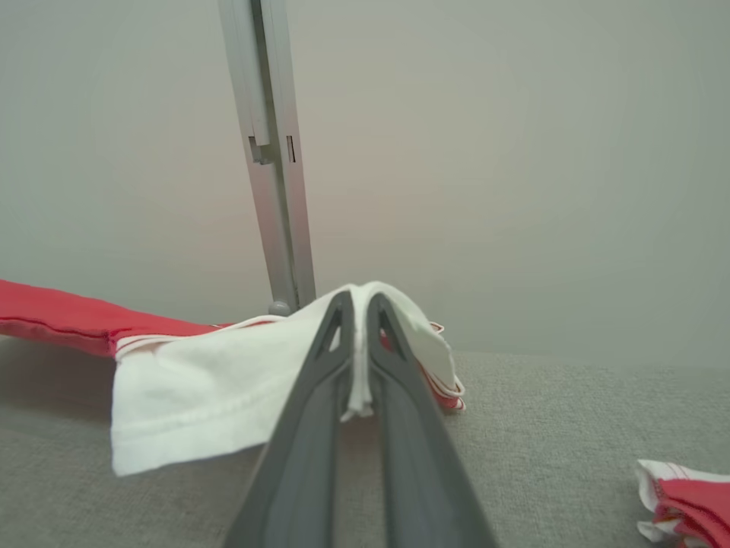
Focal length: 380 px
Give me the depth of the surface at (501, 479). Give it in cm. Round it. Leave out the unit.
20
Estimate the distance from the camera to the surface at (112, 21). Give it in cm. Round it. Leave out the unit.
46
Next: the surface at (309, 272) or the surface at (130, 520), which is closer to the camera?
surface at (130, 520)
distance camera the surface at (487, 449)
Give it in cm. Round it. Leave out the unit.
22
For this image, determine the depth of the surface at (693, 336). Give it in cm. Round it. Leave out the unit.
55
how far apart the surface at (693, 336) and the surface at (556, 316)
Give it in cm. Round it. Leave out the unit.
20
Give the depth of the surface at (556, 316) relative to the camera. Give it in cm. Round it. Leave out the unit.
57
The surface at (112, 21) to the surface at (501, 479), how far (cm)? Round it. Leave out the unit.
65
